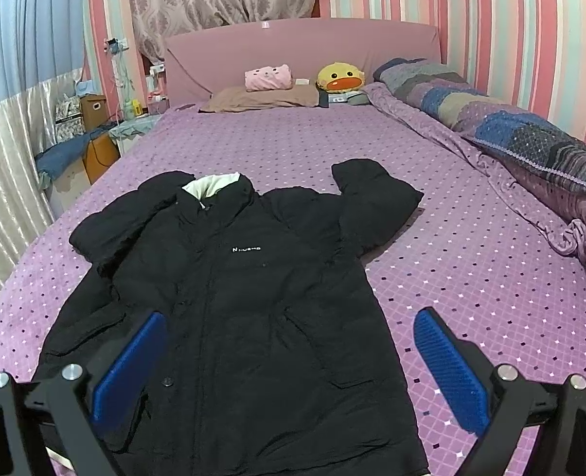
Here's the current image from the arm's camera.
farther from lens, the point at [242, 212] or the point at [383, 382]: The point at [242, 212].
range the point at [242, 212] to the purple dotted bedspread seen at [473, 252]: 20.3 inches.
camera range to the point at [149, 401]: 12.9 inches.
